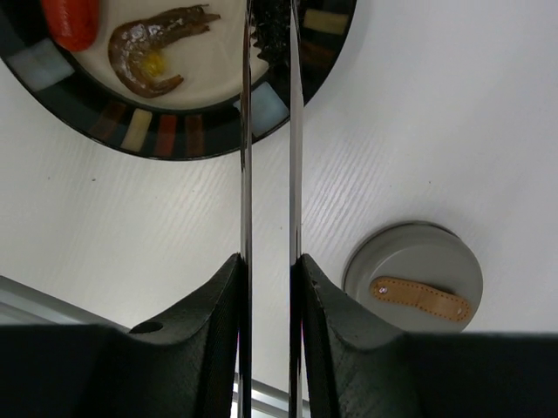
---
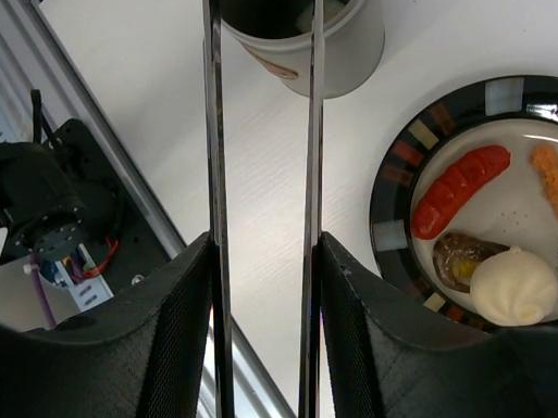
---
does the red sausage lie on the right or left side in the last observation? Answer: right
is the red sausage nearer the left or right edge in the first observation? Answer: left
